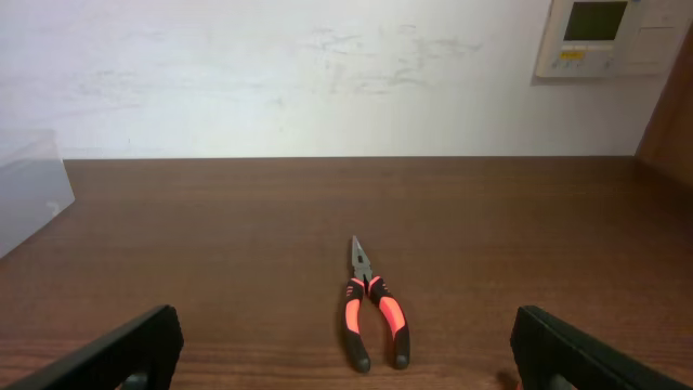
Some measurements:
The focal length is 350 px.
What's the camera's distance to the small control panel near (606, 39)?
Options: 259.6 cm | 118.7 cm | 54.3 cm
54.3 cm
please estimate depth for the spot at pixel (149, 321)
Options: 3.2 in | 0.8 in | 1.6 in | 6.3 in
3.2 in
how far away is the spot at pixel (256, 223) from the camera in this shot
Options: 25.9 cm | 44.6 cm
44.6 cm
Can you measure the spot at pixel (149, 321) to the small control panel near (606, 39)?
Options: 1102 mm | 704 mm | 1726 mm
704 mm
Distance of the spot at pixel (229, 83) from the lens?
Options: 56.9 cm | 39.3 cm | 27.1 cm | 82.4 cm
56.9 cm
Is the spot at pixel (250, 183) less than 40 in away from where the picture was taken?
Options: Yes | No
Yes
